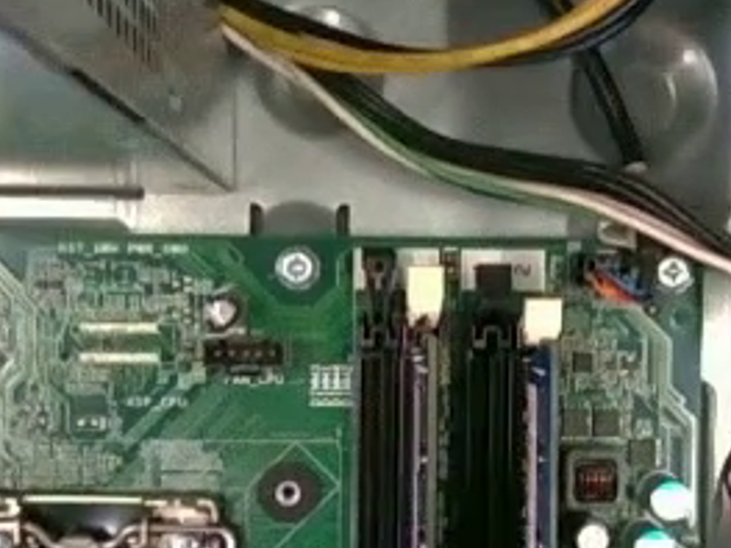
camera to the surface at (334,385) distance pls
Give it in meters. Somewhere near 0.213 m.
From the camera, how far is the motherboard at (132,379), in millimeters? The motherboard at (132,379) sits about 212 mm away.
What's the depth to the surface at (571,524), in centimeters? Maybe 20.5 cm.
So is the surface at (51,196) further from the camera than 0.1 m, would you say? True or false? True.
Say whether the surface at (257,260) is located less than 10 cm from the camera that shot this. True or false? False.
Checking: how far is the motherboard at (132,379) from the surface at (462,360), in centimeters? They're about 6.4 cm apart.
